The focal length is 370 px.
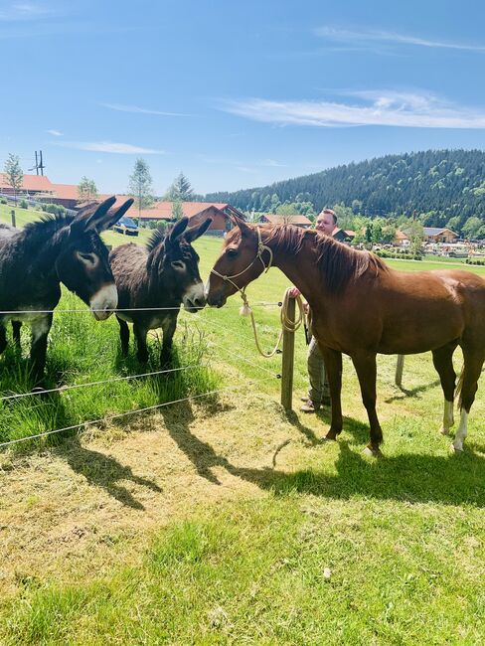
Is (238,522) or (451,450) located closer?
(238,522)

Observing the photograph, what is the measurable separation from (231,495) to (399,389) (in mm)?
3950

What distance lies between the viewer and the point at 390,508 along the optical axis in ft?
10.3

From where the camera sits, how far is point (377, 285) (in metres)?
3.69

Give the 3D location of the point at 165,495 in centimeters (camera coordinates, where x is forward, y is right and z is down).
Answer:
(315, -65, 145)

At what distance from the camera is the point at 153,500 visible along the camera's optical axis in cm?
307

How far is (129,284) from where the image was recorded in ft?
15.7

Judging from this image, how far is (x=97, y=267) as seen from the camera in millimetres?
3525

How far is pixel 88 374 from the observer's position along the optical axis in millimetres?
4484

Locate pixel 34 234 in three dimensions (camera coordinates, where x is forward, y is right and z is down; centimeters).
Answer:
(366, -204, -87)

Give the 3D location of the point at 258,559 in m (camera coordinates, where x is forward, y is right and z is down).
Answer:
(2.52, 0.11, 1.59)

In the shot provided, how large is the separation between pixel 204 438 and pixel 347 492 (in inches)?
61.5

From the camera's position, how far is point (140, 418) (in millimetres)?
4250

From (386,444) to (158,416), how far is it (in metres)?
2.59

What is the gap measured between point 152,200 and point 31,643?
209 feet

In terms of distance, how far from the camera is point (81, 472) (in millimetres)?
3303

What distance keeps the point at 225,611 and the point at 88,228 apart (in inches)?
125

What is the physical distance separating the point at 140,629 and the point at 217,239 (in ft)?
160

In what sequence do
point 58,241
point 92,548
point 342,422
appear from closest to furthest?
point 92,548 < point 58,241 < point 342,422

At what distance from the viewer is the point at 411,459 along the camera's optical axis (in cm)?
390

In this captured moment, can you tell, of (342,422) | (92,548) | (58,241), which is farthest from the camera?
(342,422)

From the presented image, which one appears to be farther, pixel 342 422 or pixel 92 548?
pixel 342 422

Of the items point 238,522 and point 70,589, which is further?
point 238,522
